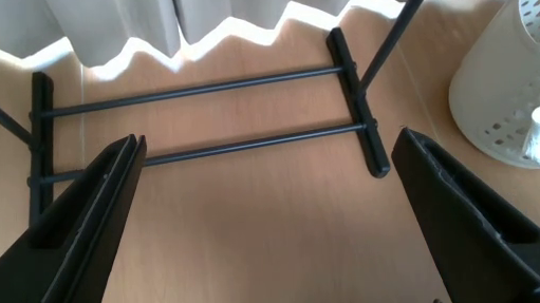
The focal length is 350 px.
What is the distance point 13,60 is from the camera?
0.839 metres

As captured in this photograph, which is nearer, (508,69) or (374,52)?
(508,69)

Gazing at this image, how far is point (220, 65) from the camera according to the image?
89.6 cm

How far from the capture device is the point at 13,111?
0.795m

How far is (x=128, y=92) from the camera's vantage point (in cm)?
84.5

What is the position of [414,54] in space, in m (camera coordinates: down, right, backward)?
(-0.261, 0.386, -0.962)

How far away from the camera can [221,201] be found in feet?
2.483

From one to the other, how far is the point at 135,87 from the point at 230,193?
1.210 ft

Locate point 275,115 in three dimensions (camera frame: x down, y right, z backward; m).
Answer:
(-0.088, 0.012, -0.851)

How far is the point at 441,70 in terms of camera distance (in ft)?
3.103

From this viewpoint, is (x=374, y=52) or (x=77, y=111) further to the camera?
(x=374, y=52)

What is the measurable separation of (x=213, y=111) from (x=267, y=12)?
280 millimetres

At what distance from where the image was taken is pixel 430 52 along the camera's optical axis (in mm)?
967

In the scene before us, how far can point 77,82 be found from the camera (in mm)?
841

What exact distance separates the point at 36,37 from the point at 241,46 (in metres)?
0.500

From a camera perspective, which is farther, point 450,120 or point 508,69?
point 450,120

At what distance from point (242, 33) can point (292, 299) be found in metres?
0.676

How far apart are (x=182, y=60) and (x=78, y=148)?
13.29 inches

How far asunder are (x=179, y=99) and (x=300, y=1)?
413mm

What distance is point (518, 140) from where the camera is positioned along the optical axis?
2.440 feet

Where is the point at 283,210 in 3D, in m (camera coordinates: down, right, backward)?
(0.129, 0.029, -0.761)
